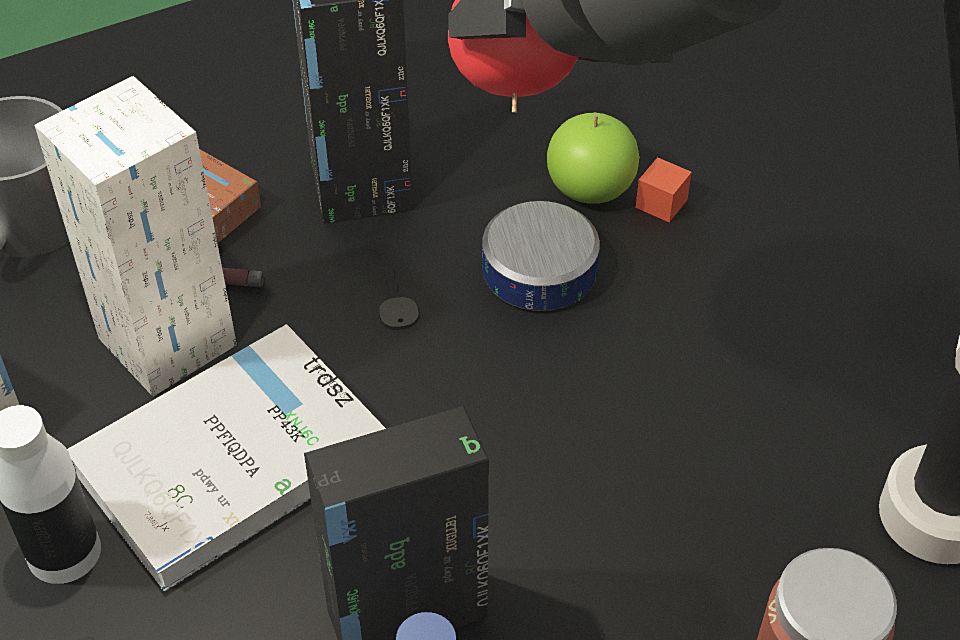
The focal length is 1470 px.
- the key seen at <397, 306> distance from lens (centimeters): 106.2
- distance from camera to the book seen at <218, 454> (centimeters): 95.3
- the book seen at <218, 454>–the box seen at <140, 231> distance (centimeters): 15.4
